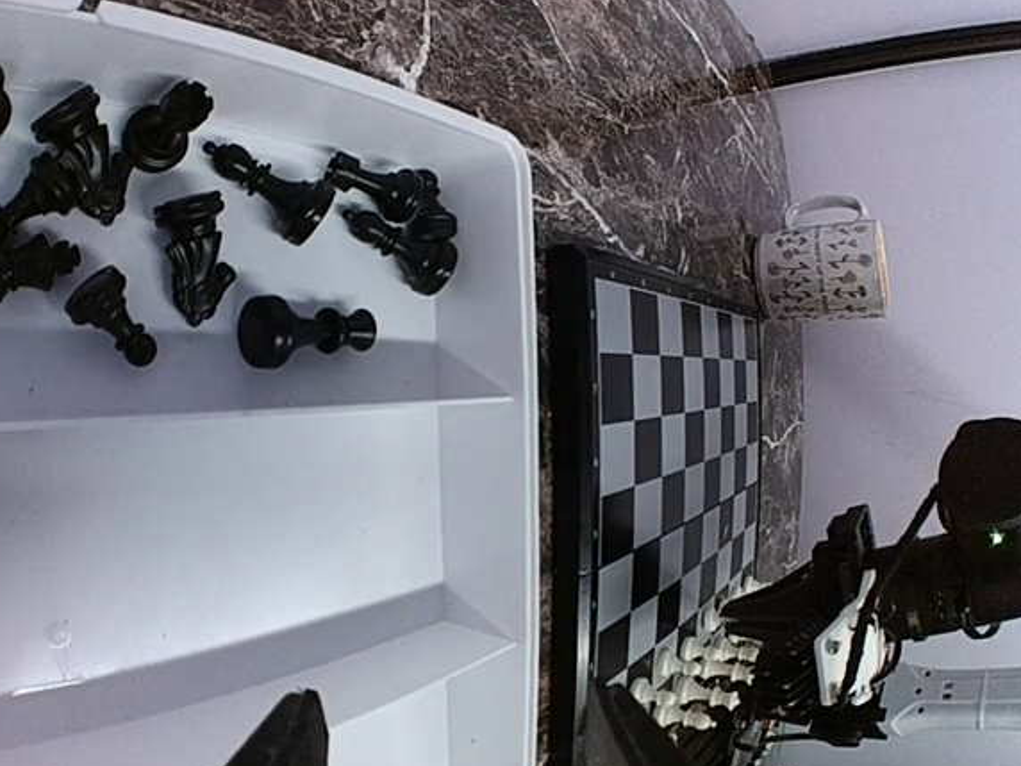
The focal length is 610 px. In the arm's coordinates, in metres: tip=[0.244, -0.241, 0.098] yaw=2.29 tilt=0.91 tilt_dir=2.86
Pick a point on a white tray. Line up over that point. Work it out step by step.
White tray: pixel (132, 552)
Where the gripper would land: (225, 605)
Error right in the picture ≈ -0.024 m
Error up in the picture ≈ 0.018 m
Picture right, in the arm's axes = (cos(yaw), sin(yaw)) = (cos(2.29), sin(2.29)) = (-0.659, 0.752)
Picture up, in the arm's axes = (-sin(yaw), cos(yaw)) = (-0.752, -0.659)
Move = error right × picture right + error up × picture up = -0.024 × (-0.659, 0.752) + 0.018 × (-0.752, -0.659) = (0.002, -0.030) m
Goal = tip + move = (0.244, -0.241) + (0.002, -0.030) = (0.246, -0.271) m
Distance to move = √(0.002² + (-0.030)²) = 0.030 m
Lined up already (within 0.02 m)? 0.030 ≥ 0.02, so no
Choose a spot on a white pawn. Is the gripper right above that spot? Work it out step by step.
White pawn: pixel (689, 690)
Where the gripper would land: (225, 605)
Error right in the picture ≈ 0.276 m
Error up in the picture ≈ -0.127 m
Picture right, in the arm's axes = (cos(yaw), sin(yaw)) = (cos(2.29), sin(2.29)) = (-0.659, 0.752)
Picture up, in the arm's axes = (-sin(yaw), cos(yaw)) = (-0.752, -0.659)
Move = error right × picture right + error up × picture up = 0.276 × (-0.659, 0.752) + (-0.127) × (-0.752, -0.659) = (-0.086, 0.291) m
Goal = tip + move = (0.244, -0.241) + (-0.086, 0.291) = (0.158, 0.050) m
Distance to move = √((-0.086)² + 0.291²) = 0.303 m
Lined up (within 0.02 m)? 0.303 ≥ 0.02, so no
